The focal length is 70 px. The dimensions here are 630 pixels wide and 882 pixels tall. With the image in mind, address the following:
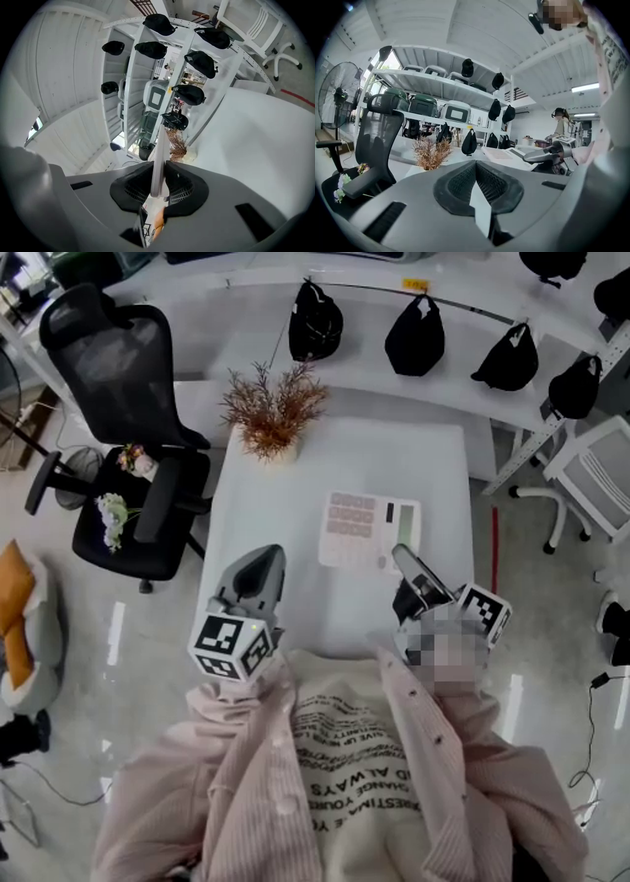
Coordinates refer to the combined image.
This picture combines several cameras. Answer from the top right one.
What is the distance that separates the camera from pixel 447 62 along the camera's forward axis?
838mm

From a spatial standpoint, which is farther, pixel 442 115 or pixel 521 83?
pixel 521 83

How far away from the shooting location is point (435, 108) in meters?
0.787

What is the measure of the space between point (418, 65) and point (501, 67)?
1.851 meters

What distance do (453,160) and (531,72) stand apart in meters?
2.897

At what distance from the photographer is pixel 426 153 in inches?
11.48

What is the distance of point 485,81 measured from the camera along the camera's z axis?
3.920ft

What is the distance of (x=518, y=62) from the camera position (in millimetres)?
1452

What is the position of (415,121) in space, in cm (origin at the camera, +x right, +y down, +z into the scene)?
(-116.2, -9.1, 125.7)

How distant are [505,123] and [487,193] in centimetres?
96.5

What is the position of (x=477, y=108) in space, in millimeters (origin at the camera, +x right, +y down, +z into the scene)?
(71, -347, 1458)

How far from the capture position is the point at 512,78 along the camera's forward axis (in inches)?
41.84

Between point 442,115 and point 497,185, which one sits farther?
point 442,115

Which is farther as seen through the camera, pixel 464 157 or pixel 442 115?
pixel 464 157

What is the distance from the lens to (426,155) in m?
0.287

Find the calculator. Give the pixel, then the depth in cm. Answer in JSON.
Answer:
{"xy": [509, 153], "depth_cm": 24.0}

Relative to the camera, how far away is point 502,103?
0.969m

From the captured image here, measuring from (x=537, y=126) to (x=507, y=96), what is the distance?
2.577m
